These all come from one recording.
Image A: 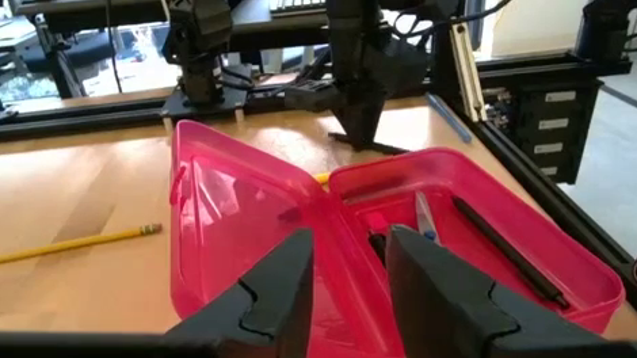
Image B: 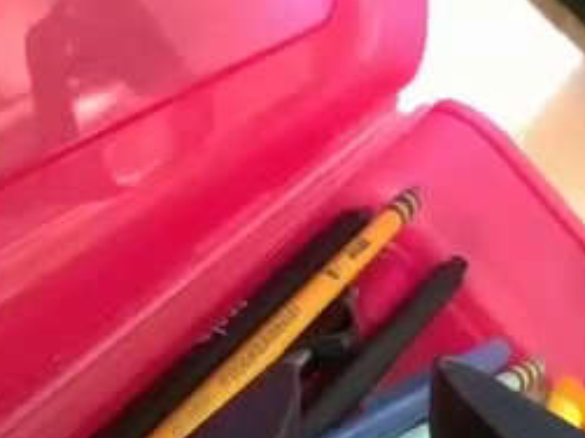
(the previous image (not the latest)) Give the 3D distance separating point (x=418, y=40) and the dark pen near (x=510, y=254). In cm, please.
24.5 cm

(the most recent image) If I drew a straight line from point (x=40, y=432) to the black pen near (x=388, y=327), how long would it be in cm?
10.3 cm

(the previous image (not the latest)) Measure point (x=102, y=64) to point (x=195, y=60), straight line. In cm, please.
257.9 cm

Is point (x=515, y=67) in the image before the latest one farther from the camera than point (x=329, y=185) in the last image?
yes

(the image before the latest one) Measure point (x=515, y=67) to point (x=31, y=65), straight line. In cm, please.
248.0 cm

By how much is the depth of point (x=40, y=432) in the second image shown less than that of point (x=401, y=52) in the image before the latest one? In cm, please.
31.6 cm

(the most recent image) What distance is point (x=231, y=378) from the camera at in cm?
16.8 cm

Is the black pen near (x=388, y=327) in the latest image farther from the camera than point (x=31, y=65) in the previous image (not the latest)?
no

